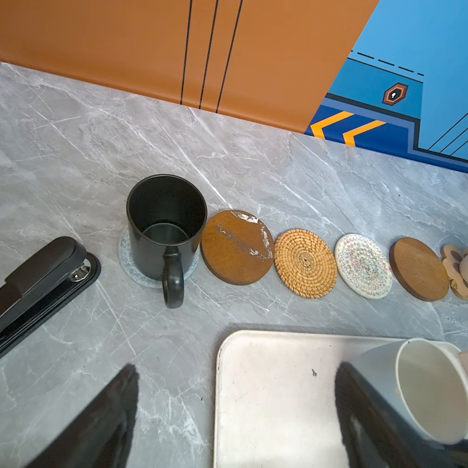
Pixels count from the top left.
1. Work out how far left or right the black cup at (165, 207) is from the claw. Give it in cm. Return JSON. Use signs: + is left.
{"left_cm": 8.8}
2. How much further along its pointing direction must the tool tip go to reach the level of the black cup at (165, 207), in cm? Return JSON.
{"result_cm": 24.8}
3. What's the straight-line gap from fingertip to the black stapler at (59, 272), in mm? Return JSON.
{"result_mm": 241}
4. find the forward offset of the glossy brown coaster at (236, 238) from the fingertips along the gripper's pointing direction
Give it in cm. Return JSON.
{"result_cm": 27.3}
